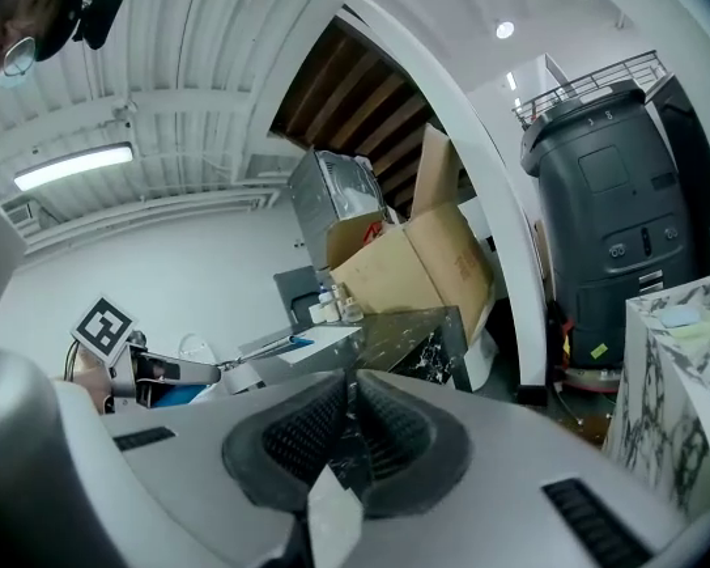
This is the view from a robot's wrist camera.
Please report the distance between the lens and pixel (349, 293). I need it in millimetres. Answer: That's 941 mm.
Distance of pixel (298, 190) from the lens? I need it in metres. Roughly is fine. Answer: It's 1.50 m away.
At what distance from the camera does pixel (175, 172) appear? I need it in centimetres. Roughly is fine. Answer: It's roughly 173 cm from the lens.
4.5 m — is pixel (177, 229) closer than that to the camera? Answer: Yes.
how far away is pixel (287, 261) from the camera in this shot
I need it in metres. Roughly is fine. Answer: Somewhere near 3.01 m.
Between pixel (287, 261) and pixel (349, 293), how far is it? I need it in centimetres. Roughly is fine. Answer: Straight line: 236 cm.
